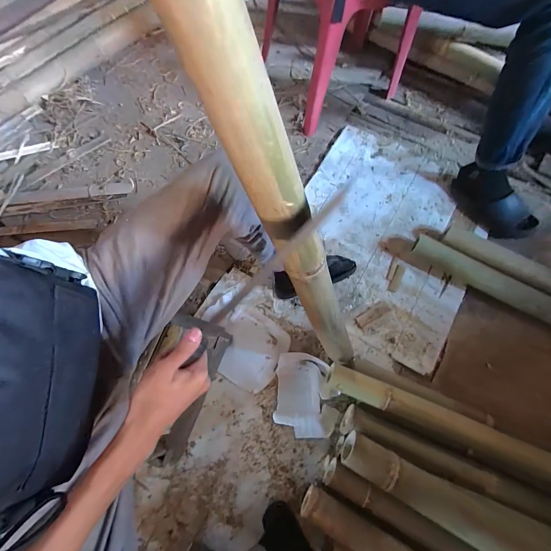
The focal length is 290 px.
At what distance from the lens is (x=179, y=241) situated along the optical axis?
1.532 ft

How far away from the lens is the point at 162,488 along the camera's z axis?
725 mm

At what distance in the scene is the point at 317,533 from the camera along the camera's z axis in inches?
26.58

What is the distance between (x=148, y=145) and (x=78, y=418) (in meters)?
1.040

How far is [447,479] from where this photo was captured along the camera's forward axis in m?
0.660

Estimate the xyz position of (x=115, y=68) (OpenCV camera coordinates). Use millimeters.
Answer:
(-696, -899, 1259)

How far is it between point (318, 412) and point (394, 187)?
2.572ft

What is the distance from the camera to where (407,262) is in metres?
0.921

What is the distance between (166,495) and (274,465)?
0.277 m

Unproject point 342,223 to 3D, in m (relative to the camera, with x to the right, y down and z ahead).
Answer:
(0.224, -0.176, 0.971)

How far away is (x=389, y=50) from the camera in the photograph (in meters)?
1.202

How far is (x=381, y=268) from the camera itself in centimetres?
91.6

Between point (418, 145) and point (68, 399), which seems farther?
point (418, 145)

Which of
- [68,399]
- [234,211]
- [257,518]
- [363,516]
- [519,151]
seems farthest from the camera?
[519,151]

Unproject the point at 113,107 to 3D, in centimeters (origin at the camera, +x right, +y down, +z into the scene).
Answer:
(-66.2, -68.7, 118.0)

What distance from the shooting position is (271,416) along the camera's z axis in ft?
2.519

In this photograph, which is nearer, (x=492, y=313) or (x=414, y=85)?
(x=492, y=313)

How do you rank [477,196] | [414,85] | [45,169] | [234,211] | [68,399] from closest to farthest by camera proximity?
[68,399], [234,211], [477,196], [45,169], [414,85]

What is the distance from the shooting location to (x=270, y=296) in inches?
34.81

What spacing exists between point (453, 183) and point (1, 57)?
181.8 cm

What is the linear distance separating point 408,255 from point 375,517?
68.9cm

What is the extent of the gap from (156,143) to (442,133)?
1.098 m

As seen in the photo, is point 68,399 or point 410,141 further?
point 410,141
